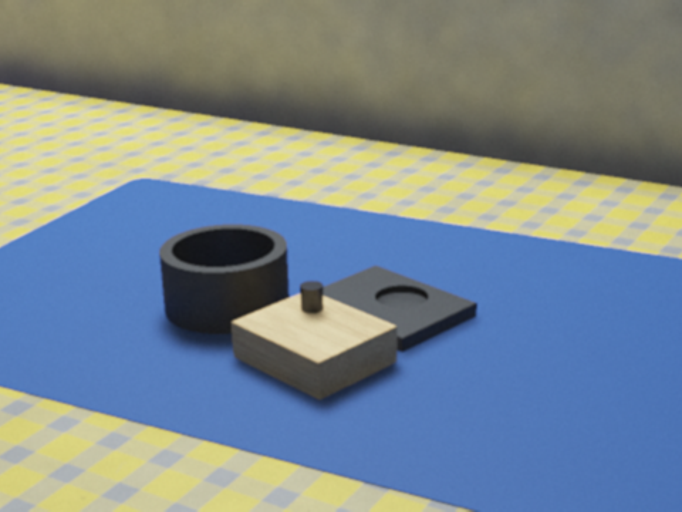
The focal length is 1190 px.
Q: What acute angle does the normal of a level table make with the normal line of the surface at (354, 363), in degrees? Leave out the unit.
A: 90
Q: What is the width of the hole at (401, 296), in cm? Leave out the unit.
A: 3.9
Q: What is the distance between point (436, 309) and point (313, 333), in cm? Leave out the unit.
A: 11.0
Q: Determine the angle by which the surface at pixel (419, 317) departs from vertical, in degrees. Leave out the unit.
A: 90
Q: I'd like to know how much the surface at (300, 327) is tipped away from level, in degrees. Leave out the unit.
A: 0
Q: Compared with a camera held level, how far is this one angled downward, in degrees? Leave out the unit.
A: 23
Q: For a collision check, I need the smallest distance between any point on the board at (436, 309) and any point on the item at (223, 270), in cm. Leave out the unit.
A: 1.0
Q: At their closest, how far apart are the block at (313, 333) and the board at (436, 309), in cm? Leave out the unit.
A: 1.2
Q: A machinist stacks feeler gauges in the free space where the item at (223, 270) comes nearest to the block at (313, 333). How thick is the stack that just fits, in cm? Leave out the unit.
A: 2.0
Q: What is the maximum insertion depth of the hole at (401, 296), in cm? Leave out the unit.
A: 0.6
